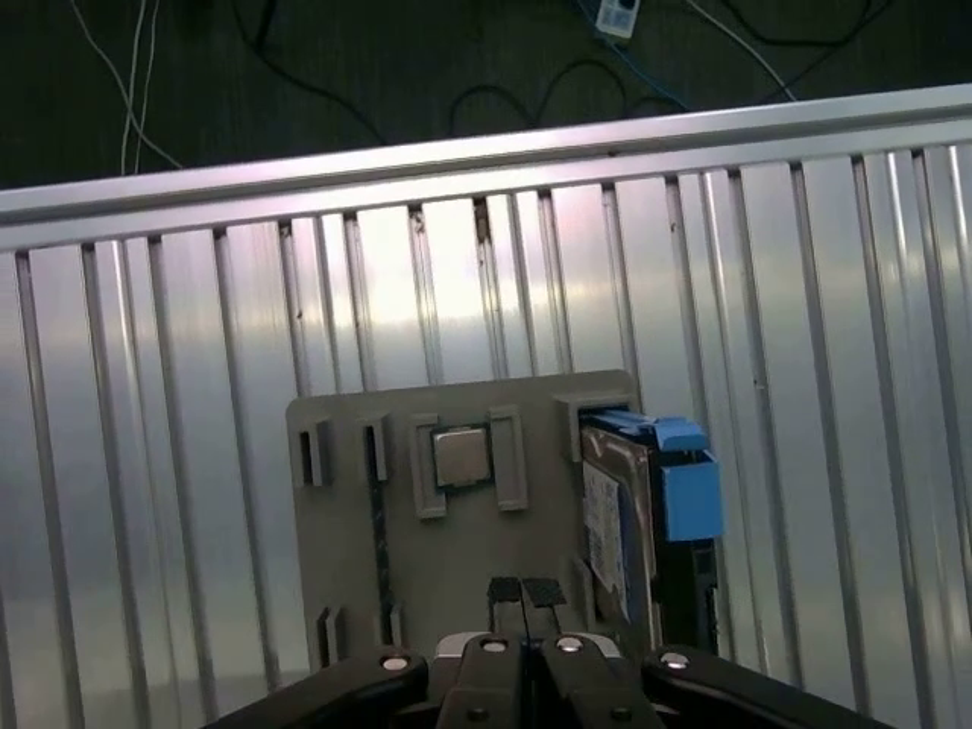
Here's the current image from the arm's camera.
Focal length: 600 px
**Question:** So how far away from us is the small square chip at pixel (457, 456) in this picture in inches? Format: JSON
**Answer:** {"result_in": 13.8}

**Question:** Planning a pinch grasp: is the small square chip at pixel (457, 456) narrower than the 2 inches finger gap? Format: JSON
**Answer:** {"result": true}

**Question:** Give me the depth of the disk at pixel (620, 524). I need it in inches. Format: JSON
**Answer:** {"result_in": 10.1}

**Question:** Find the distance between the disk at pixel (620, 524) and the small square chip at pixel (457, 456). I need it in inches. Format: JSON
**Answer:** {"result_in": 4.7}

